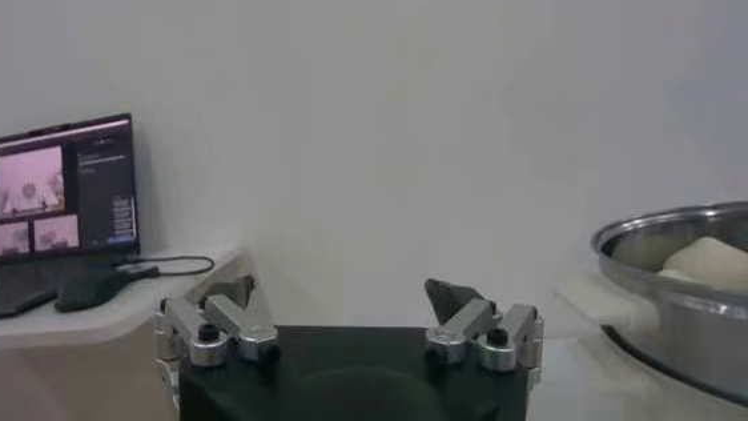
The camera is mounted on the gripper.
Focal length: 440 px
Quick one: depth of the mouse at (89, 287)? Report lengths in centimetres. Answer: around 53.0 centimetres
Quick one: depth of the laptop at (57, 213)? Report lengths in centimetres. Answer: around 82.5 centimetres
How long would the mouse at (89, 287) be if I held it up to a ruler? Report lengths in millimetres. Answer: around 98 millimetres
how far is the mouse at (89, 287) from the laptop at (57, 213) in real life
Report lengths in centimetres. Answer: around 37.3 centimetres
